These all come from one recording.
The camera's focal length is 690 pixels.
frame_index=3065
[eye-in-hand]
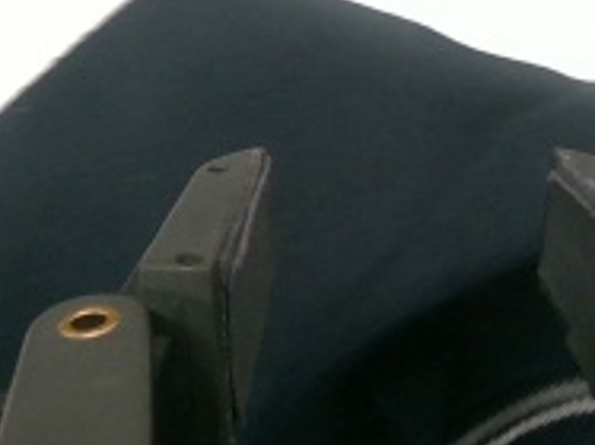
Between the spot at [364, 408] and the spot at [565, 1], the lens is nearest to the spot at [364, 408].
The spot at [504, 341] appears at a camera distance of sixteen centimetres.
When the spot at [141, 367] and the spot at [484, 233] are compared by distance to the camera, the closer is the spot at [141, 367].
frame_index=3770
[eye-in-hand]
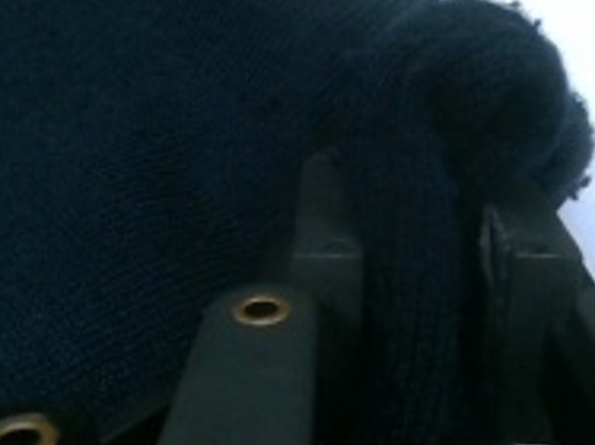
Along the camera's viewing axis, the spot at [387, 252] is eight centimetres out.
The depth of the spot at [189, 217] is thirteen centimetres.
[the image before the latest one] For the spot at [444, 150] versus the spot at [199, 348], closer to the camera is the spot at [199, 348].
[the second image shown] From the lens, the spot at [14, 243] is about thirteen centimetres away.
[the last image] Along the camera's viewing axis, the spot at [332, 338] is eight centimetres out.
